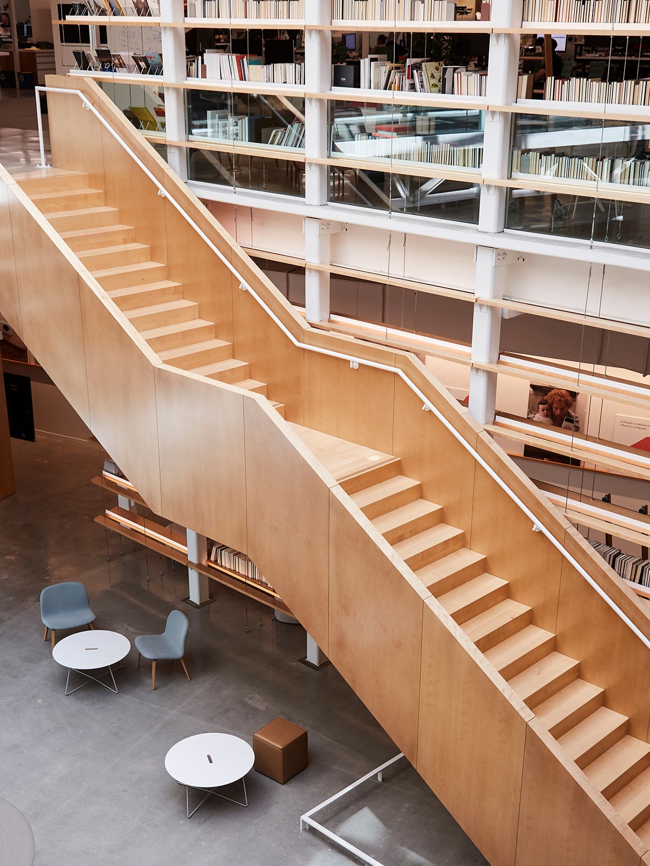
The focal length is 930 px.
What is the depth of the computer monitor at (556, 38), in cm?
767.2
